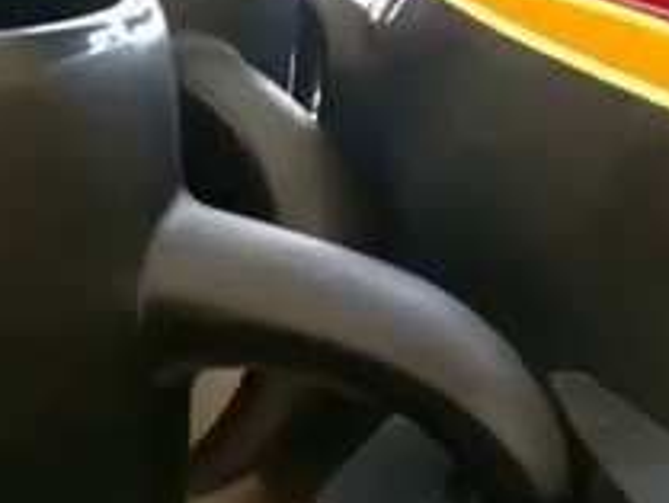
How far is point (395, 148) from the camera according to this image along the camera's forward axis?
14.1cm

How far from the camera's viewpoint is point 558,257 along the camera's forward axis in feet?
0.424

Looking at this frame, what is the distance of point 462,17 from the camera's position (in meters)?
0.136

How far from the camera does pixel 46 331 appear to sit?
0.082m

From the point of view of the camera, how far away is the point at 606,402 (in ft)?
0.317

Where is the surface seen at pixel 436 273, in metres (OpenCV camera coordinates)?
(0.014, 0.003, 0.137)

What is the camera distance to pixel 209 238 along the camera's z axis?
9.1 centimetres

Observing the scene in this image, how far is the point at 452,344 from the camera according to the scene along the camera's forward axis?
3.45 inches

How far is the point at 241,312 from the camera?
0.090 m

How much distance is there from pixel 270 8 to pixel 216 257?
0.079 m

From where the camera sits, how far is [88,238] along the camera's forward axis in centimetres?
8.3

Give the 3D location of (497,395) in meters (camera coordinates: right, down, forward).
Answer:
(0.014, 0.012, 0.087)

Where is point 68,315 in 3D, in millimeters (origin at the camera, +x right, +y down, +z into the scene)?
(-21, 5, 83)
